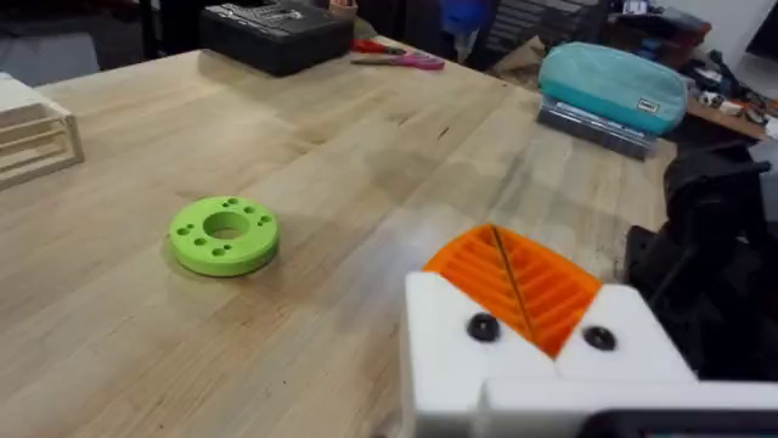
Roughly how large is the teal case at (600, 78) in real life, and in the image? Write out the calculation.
Physical size ≈ 23.9 cm
Edges: (545, 59), (685, 109)
Size in the image = √((685 − 545)² + (109 − 59)²) = 149 px
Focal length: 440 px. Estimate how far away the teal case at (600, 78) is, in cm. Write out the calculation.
Distance = focal length × physical size / size in the image = 440 × 23.9 / 149 = 70.6 cm
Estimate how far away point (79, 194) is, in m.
0.40
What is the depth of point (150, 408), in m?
0.27
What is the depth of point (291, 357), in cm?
31.8
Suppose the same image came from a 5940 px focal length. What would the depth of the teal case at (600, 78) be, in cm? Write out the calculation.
Distance = focal length × physical size / size in the image = 5940 × 23.9 / 149 = 952.8 cm
